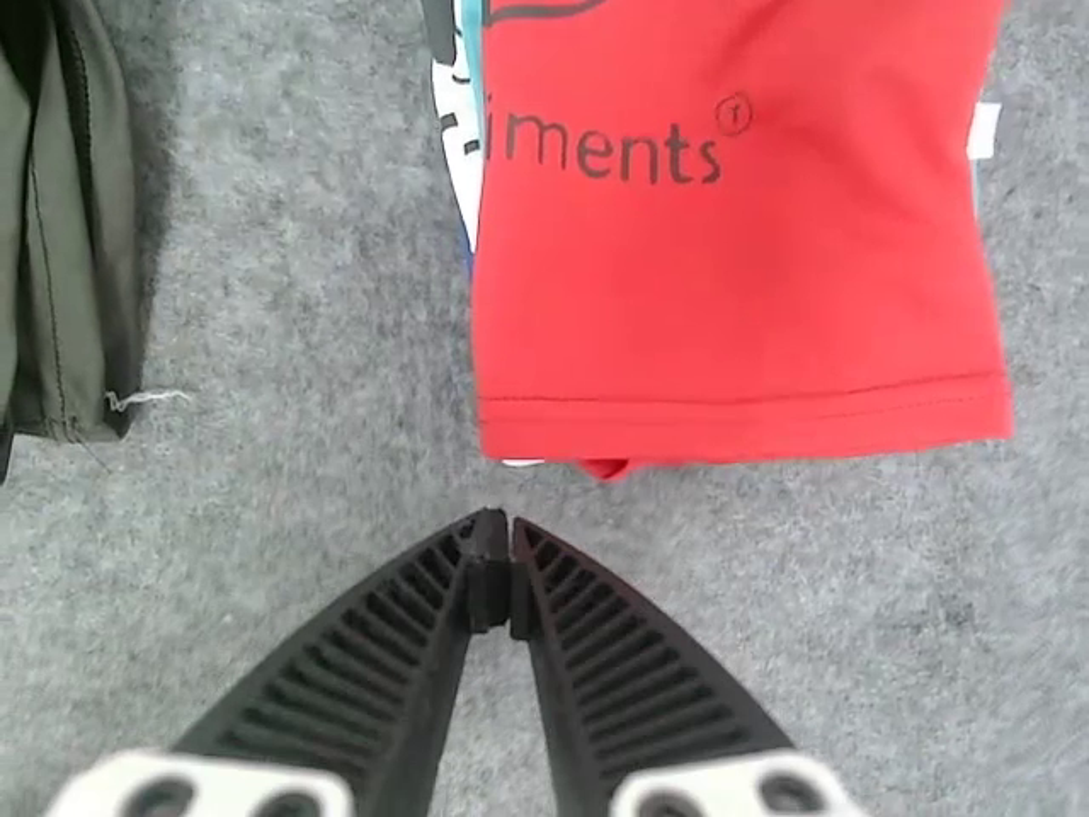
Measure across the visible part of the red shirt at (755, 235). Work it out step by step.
Real span ≈ 13.8 cm
Endpoints: (470, 241), (978, 231)
Span in pixels = √((978 − 470)² + (241 − 231)²) = 508 px
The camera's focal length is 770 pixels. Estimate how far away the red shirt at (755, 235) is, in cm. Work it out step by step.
Distance = focal length × real span / span in pixels = 770 × 13.8 / 508 = 20.9 cm
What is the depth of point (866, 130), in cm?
20.5
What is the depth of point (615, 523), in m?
0.286
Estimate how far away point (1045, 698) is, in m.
0.326
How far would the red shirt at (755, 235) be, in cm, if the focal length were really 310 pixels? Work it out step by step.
Distance = focal length × real span / span in pixels = 310 × 13.8 / 508 = 8.4 cm
